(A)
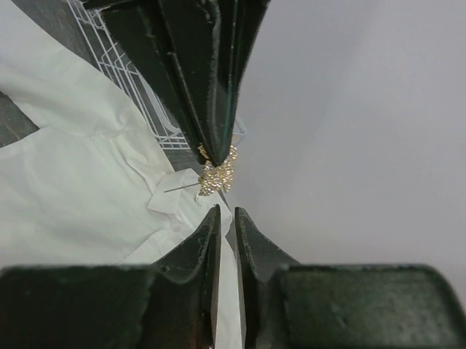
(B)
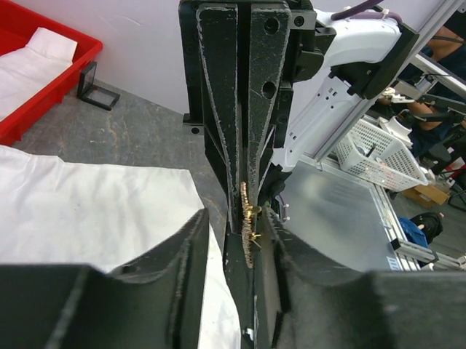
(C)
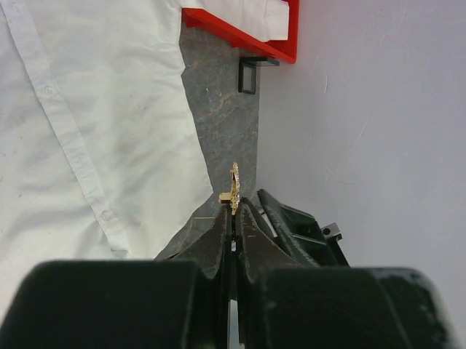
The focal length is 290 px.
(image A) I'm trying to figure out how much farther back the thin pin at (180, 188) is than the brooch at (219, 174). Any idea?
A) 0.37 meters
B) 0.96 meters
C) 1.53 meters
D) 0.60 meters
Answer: A
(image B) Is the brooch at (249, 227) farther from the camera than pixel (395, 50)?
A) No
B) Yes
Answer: A
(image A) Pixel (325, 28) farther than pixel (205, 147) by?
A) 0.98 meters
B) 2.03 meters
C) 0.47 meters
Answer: C
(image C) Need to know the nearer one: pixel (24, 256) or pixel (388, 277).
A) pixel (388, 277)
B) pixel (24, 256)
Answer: A
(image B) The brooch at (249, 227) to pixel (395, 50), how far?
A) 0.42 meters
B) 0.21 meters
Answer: A
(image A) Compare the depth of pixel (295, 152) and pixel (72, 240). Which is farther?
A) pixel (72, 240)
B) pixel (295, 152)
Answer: B
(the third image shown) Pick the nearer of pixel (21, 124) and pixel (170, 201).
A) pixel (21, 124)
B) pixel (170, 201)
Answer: A
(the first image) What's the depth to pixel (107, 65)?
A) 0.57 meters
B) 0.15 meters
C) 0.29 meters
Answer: A
